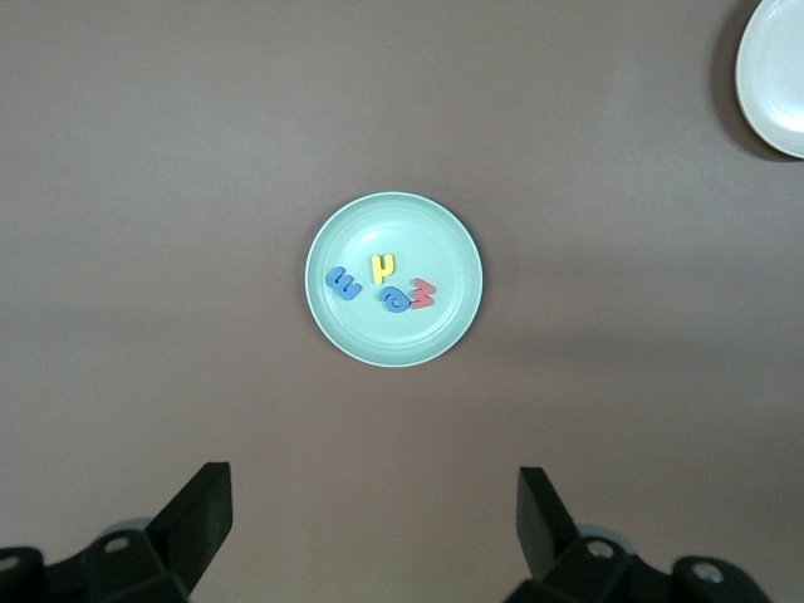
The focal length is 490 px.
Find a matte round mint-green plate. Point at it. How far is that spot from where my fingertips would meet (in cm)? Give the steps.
Where the fingertips would meet: pixel (375, 491), depth ~ 16.4 cm
Matte round mint-green plate: pixel (367, 317), depth ~ 57.8 cm
Forward = object depth - fingertip depth = 57.8 - 16.4 = 41.4 cm
Right of the fingertips ~ -3.5 cm
Down from the fingertips ~ -5.0 cm
Straight-line distance = sqrt(forward**2 + right**2 + down**2) = sqrt(41.4**2 + (-3.5)**2 + (-5.0)**2) = 41.8 cm
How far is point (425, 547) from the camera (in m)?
0.647
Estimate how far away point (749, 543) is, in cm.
63.8
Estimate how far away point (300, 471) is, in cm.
62.9
